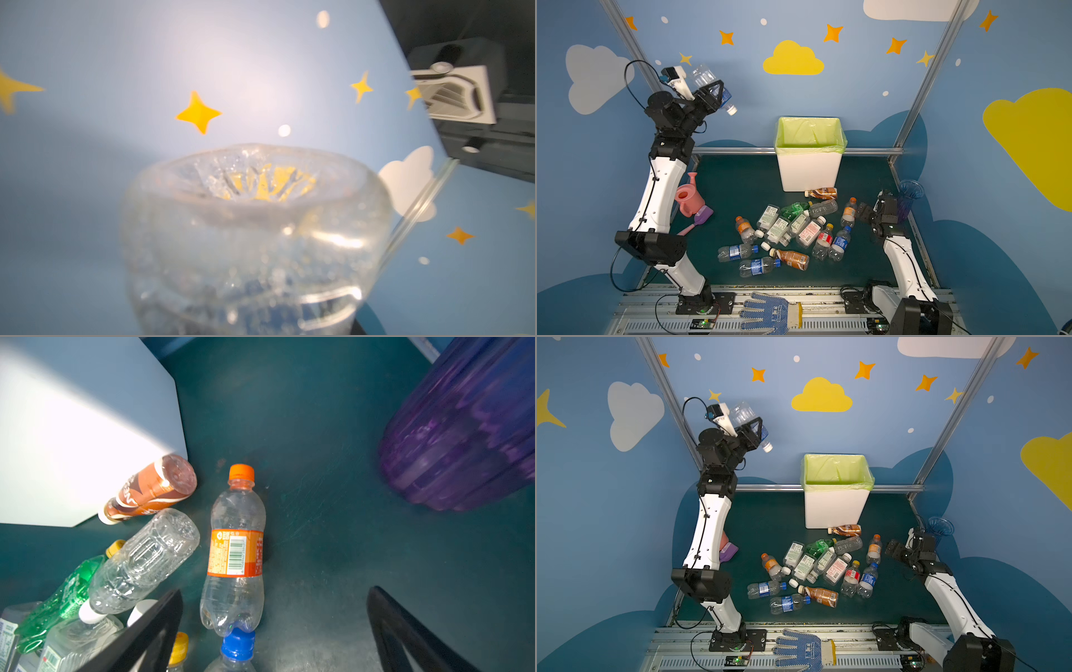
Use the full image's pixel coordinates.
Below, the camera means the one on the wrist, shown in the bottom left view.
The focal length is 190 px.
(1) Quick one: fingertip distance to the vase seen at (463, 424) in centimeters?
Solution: 13.8
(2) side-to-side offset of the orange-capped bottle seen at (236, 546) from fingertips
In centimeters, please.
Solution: 2.9 to the left
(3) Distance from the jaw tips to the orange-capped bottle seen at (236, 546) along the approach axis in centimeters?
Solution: 8.0
